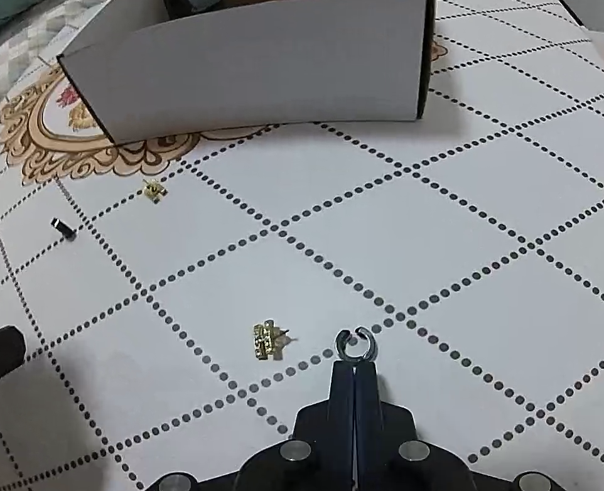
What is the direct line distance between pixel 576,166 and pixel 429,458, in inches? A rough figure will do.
6 inches
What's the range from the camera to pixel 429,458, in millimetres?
70 millimetres
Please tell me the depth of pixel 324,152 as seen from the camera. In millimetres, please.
180 millimetres
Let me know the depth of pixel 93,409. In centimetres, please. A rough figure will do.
14 centimetres
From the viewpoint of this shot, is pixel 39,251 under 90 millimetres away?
No
